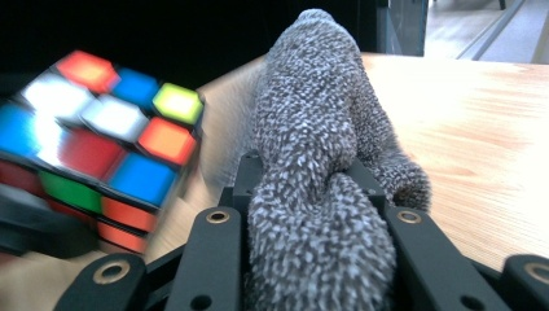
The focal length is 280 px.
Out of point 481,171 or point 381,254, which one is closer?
point 381,254

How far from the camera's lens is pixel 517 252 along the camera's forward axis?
0.594 ft

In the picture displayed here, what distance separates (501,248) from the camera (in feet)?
0.608

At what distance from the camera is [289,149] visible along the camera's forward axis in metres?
0.080

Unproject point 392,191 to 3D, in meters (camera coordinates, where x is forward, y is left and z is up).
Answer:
(0.105, -0.045, -0.013)

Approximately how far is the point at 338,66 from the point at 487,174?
0.703ft

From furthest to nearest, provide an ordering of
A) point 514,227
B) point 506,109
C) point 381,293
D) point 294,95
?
point 506,109 → point 514,227 → point 294,95 → point 381,293

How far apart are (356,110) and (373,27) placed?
4.697ft

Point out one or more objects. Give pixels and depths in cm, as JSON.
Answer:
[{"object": "bunched grey cloth", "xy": [317, 161], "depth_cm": 7.9}]

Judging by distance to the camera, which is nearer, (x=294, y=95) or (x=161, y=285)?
(x=161, y=285)

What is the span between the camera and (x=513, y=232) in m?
0.192

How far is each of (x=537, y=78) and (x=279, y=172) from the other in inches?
16.32

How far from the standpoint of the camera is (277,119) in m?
0.089

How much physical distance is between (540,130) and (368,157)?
0.261 m

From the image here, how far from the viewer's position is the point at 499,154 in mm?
250

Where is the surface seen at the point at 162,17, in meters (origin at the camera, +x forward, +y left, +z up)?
(0.821, 0.326, 0.409)

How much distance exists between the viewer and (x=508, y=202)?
0.691ft

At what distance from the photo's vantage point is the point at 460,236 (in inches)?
7.82
